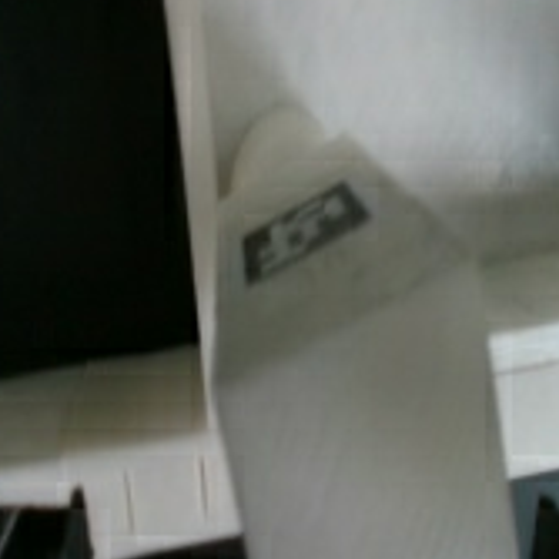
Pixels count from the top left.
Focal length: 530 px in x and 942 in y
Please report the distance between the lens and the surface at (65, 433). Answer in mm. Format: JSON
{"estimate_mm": 145}
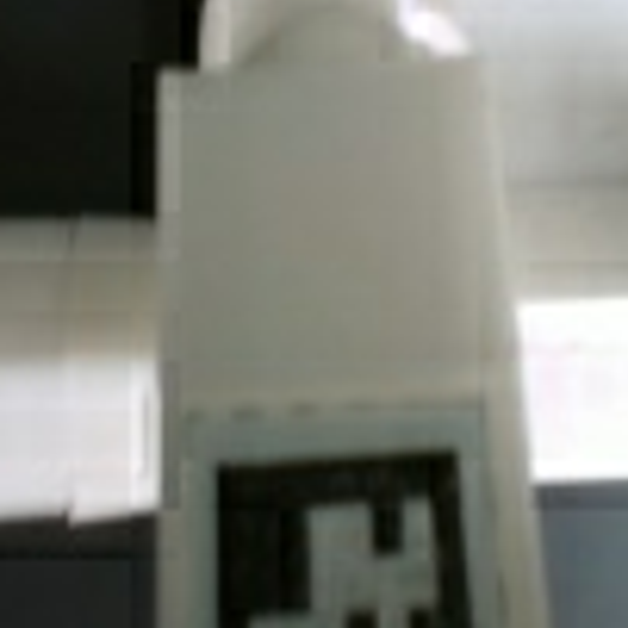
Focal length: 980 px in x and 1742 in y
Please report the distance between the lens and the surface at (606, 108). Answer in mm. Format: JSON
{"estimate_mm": 215}
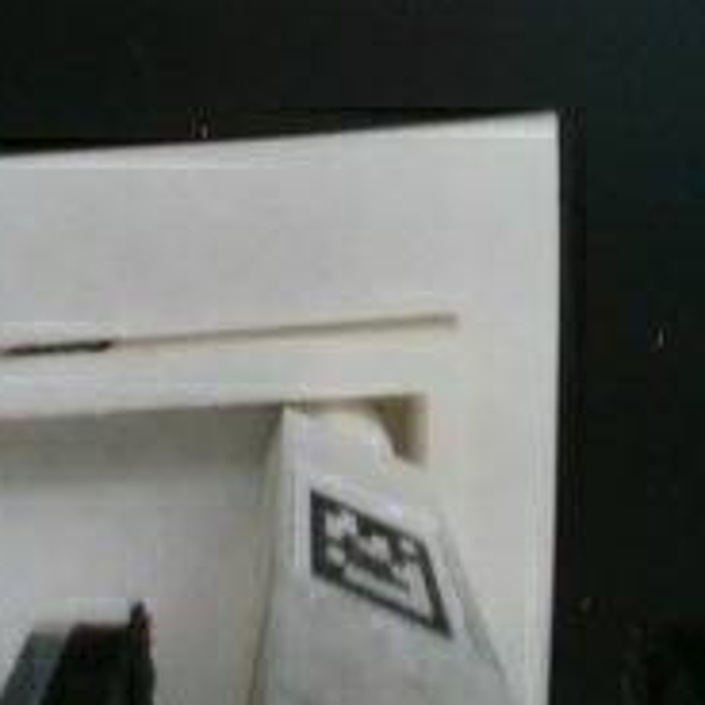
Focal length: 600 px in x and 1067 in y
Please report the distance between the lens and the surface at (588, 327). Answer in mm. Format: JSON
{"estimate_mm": 156}
